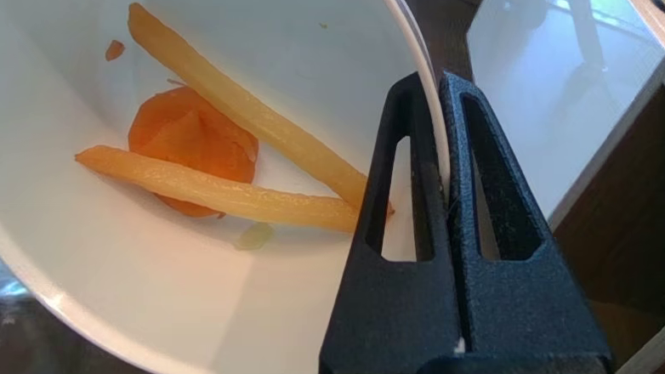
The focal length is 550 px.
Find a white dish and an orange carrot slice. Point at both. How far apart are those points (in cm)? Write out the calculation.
White dish: pixel (101, 58), depth ≈ 15.8 cm
Orange carrot slice: pixel (190, 133), depth ≈ 15.9 cm
Gap in the image plane ≈ 3.3 cm
Depth gap = 15.9 - 15.8 = 0.1 cm
Straight-line distance = sqrt(gap in the image plane^2 + depth gap^2) = sqrt(3.3^2 + 0.1^2) = 3.3 cm
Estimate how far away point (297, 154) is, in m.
0.15
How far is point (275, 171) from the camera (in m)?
0.16
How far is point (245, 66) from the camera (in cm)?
15.6
